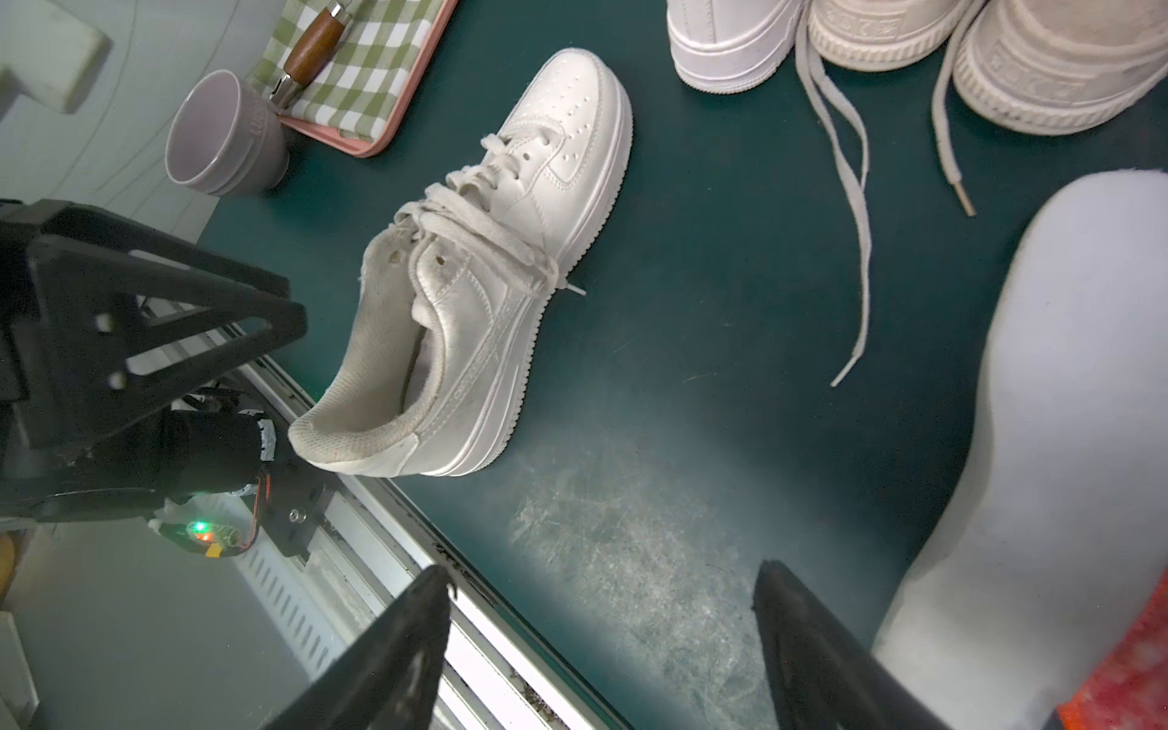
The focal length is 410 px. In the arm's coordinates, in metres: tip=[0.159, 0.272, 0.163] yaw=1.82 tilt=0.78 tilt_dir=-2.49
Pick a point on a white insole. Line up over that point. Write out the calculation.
White insole: at (1042, 443)
Where the gripper would land: (689, 521)
Offset right in the picture ≈ 0.147 m
Offset up in the picture ≈ 0.037 m
Picture right, in the arm's axes = (cos(yaw), sin(yaw)) = (cos(1.82), sin(1.82)) = (-0.247, 0.969)
Picture up, in the arm's axes = (-sin(yaw), cos(yaw)) = (-0.969, -0.247)
Move = offset right × picture right + offset up × picture up = 0.147 × (-0.247, 0.969) + 0.037 × (-0.969, -0.247) = (-0.072, 0.133) m
Target = tip + move = (0.159, 0.272) + (-0.072, 0.133) = (0.087, 0.405) m
Length of the move = √((-0.072)² + 0.133²) = 0.151 m
Lined up before the move (within 0.02 m)? 0.151 ≥ 0.02, so no
